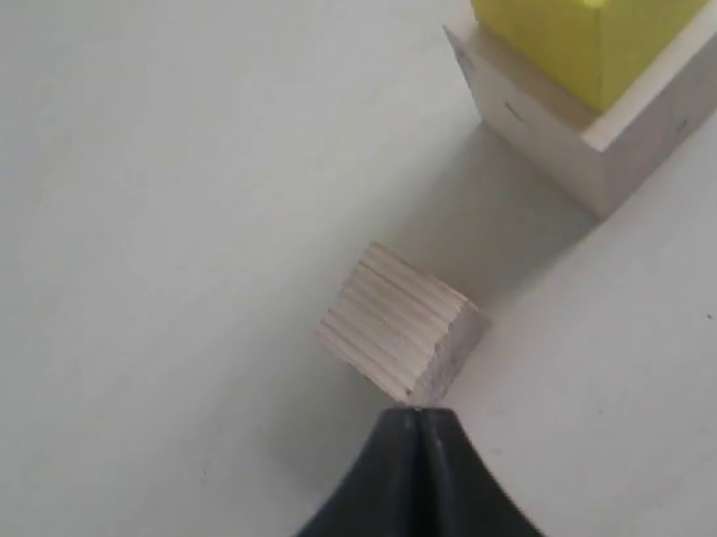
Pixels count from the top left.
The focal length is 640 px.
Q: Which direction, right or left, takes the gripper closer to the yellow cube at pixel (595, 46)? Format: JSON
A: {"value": "right"}
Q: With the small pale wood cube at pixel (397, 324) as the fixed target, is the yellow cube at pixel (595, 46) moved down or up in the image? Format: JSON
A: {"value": "down"}
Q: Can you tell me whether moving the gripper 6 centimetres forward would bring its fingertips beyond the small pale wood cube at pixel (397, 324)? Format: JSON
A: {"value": false}
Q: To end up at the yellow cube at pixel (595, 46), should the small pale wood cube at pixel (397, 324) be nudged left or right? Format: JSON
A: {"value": "right"}
